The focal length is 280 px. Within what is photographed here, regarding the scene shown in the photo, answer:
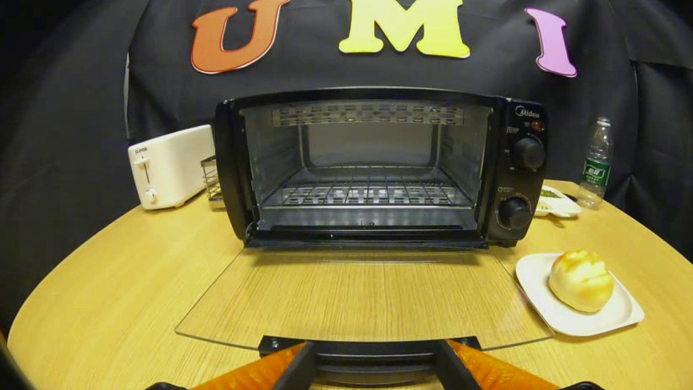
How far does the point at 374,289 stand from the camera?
0.236 meters

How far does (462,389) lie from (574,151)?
83.8cm

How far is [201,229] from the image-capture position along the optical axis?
377mm

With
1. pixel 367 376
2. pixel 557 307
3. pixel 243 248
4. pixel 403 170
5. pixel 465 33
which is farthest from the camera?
pixel 465 33

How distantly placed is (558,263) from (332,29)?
709mm

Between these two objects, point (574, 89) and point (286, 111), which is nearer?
point (286, 111)

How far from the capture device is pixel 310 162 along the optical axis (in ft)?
1.510

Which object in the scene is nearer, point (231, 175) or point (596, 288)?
point (596, 288)

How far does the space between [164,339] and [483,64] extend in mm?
825

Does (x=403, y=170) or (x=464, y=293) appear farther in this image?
(x=403, y=170)

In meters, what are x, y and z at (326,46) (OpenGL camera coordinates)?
(-0.063, 0.422, -0.576)

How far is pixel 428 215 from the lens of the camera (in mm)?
295

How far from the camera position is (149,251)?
1.052 ft

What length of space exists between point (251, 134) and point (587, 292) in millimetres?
375

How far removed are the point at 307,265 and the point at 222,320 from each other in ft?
0.375

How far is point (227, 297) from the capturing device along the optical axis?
23.3 centimetres

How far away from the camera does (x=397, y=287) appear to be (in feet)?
0.780

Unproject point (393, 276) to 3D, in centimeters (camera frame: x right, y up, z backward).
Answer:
(4.5, -9.1, -25.4)

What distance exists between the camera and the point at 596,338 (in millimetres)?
126

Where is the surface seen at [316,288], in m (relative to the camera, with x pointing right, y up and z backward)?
(-0.031, -0.100, -0.243)

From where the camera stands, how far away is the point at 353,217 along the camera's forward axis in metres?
0.300

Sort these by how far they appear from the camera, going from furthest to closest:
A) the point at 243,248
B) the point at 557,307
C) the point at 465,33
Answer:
the point at 465,33 → the point at 243,248 → the point at 557,307

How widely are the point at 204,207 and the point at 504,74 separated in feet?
2.529
